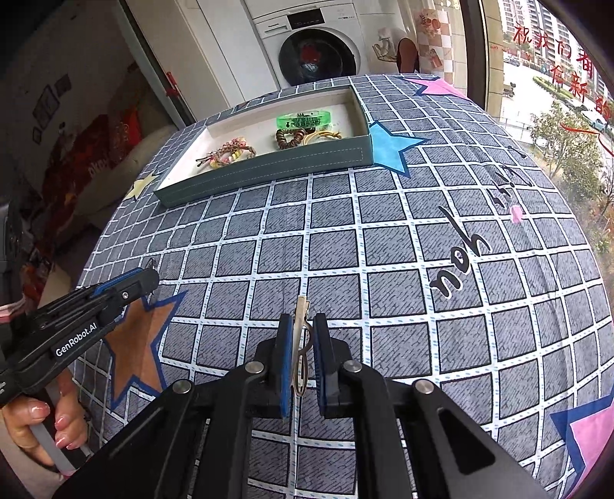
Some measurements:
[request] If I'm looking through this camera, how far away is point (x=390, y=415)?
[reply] 50 millimetres
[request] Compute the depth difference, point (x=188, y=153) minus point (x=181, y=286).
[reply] 138 millimetres
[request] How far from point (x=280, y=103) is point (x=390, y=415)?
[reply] 441 millimetres
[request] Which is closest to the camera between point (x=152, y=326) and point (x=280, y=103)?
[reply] point (x=152, y=326)
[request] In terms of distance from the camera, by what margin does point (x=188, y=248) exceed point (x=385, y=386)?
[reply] 169 millimetres
